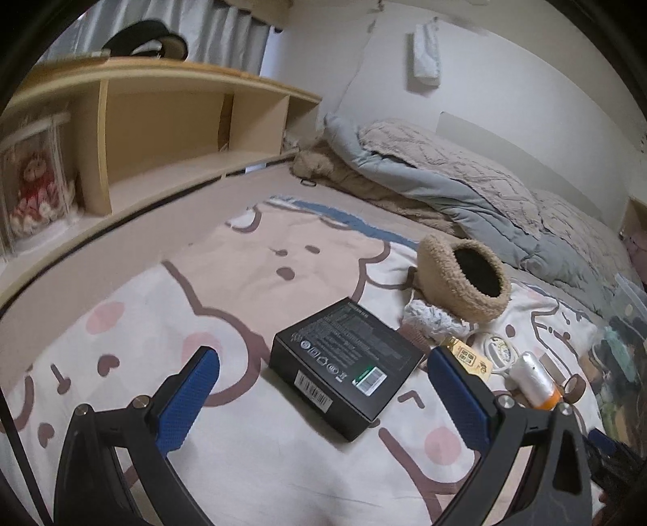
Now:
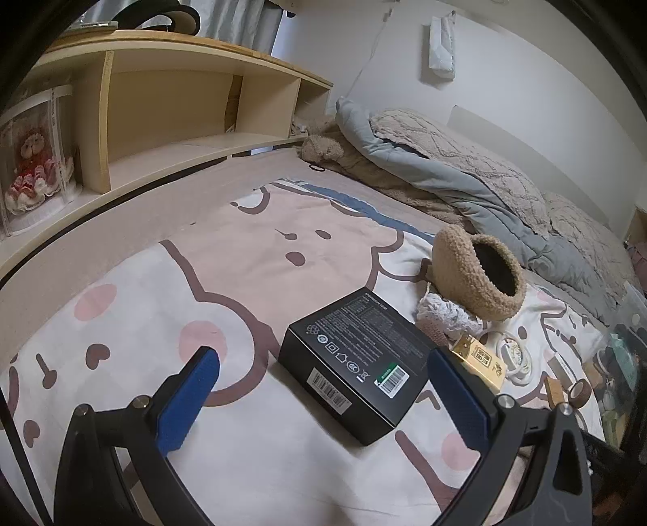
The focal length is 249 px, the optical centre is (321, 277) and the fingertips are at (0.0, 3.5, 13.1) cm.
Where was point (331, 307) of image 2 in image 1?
[315, 316]
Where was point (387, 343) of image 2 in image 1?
[366, 347]
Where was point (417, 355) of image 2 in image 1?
[396, 357]
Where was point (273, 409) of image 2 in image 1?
[264, 408]
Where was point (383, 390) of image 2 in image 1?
[361, 389]
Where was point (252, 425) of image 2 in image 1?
[247, 422]
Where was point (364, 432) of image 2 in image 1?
[347, 428]
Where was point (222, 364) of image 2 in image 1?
[221, 366]
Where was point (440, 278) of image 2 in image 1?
[425, 284]
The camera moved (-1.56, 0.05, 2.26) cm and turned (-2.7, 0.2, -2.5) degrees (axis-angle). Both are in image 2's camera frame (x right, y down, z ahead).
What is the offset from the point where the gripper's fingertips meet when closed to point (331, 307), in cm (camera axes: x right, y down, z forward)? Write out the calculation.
Same point in image 1: (315, 316)
Lens distortion: small
With the camera's turn undone = (315, 316) rotated by (2.7, -0.2, 2.5) degrees = (313, 304)
Shift in x = 313 - 331 = -18 px
Pixels from centre = 313 - 321 = -8 px
Depth = (focal length * move right - pixels from centre * move ahead) / shift = (249 * (-1.56) - (-8) * 2.26) / (-18) = (-388.44 - (-18.08)) / (-18) = -370.36 / (-18) = 20.6 cm
Right of the camera = (x - centre x) * depth / focal length = (331 - 321) * 20.6 / 249 = 0.8 cm
Down from the camera = (y - centre y) * depth / focal length = (307 - 277) * 20.6 / 249 = 2.5 cm
From the fingertips = (right, down, depth) - fingertips = (0.8, 2.5, 20.6) - (0.0, 3.5, 13.1) = (0.8, -1.0, 7.5) cm
Between the fingers? no
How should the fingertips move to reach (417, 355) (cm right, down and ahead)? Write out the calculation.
Same point in image 1: (396, 357)
Lens distortion: too large to triangulate
Estimated depth ≈ 17.9 cm
Right of the camera ≈ 7.6 cm
Down from the camera ≈ 6.2 cm
From the fingertips = (right, down, depth) - fingertips = (7.6, 6.2, 17.9) - (0.0, 3.5, 13.1) = (7.6, 2.7, 4.8) cm
Between the fingers? no
